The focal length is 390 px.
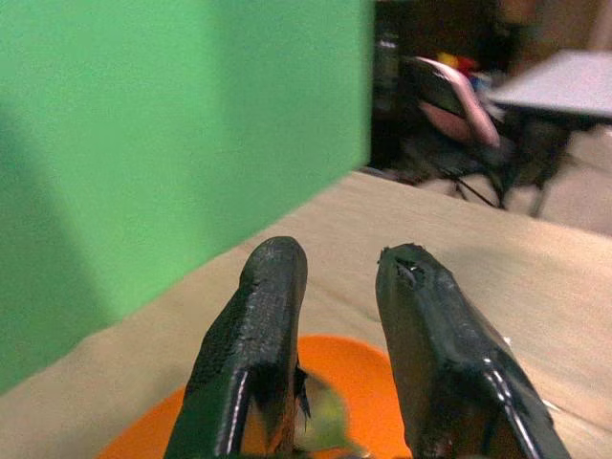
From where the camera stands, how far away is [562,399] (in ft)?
0.827

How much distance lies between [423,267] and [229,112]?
0.296 metres

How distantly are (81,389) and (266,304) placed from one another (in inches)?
10.83

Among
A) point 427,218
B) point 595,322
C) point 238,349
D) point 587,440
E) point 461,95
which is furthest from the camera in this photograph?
point 461,95

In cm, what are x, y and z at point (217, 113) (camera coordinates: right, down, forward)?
(-7.7, -9.9, 32.7)

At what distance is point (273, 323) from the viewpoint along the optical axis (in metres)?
0.065

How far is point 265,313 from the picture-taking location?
66mm

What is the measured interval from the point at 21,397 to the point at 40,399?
14mm

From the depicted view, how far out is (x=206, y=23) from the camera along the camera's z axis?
296 mm

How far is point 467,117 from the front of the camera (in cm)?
100.0

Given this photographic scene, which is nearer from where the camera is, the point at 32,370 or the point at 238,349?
the point at 238,349

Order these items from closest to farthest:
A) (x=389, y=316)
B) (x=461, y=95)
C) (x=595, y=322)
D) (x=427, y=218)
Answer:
(x=389, y=316) → (x=595, y=322) → (x=427, y=218) → (x=461, y=95)

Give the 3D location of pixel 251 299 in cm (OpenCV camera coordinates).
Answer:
(-1.0, 1.2, 6.8)

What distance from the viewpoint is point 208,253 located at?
1.212ft

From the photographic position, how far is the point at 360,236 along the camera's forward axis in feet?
1.380

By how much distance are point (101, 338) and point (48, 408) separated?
59 mm

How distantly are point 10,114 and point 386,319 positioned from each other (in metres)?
0.239

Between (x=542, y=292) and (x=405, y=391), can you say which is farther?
(x=542, y=292)

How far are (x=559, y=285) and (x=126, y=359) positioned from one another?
36.6 centimetres

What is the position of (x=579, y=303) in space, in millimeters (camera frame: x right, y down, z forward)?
(225, 61, 321)

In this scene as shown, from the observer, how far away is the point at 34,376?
0.282m

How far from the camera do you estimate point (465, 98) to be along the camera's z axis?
0.987 meters
